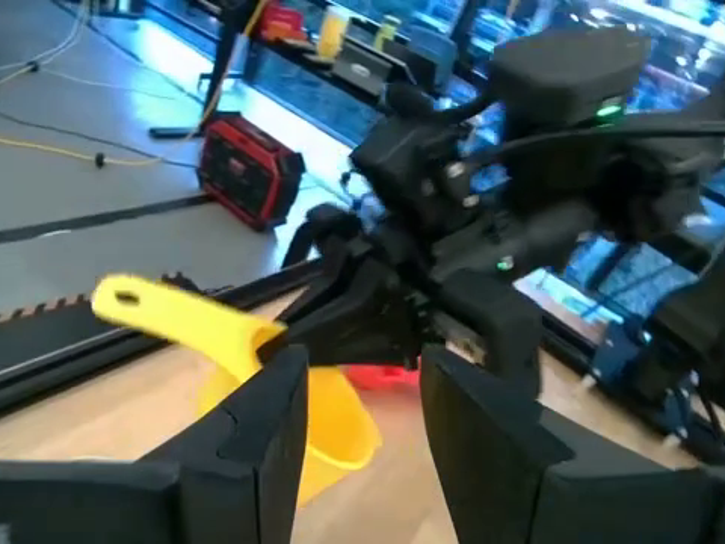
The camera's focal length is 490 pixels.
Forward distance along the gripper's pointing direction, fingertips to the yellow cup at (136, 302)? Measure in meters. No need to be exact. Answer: 0.10
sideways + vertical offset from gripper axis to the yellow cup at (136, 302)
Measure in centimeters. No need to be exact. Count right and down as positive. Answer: (-9, 3)
